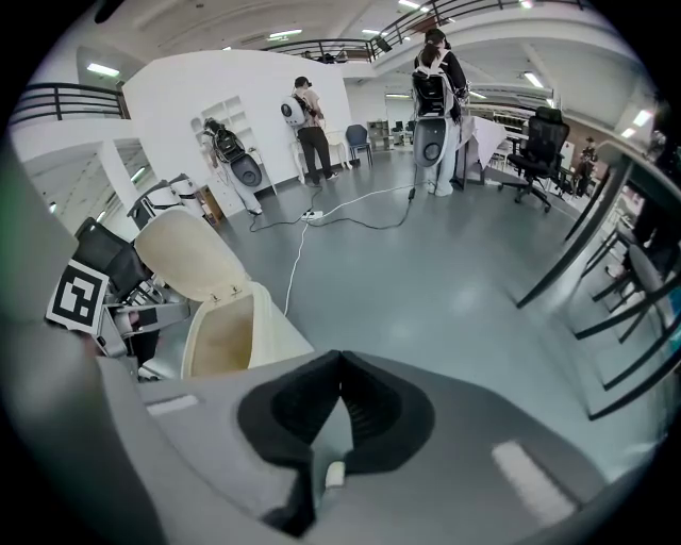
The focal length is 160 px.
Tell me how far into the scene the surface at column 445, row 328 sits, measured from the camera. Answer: Approximately 56.9 centimeters
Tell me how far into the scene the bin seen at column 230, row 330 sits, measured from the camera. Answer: Approximately 38.4 centimeters
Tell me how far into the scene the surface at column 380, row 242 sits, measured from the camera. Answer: Approximately 103.2 centimeters
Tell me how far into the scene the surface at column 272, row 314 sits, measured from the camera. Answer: Approximately 32.9 centimeters
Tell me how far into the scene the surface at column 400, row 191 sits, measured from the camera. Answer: Approximately 160.4 centimeters
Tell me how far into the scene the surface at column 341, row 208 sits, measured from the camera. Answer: Approximately 154.2 centimeters
